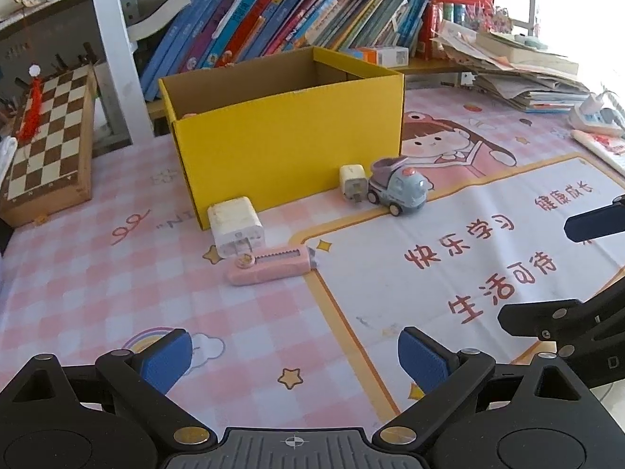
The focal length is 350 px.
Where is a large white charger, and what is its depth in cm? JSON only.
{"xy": [235, 225], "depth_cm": 30.3}
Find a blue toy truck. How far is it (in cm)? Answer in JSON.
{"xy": [399, 191], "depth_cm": 32.3}
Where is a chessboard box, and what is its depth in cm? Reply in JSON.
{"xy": [47, 148], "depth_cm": 39.8}
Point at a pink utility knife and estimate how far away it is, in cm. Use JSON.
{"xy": [269, 265], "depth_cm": 28.2}
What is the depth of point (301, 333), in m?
0.248
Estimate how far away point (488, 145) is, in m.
0.446
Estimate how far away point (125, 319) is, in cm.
26.6
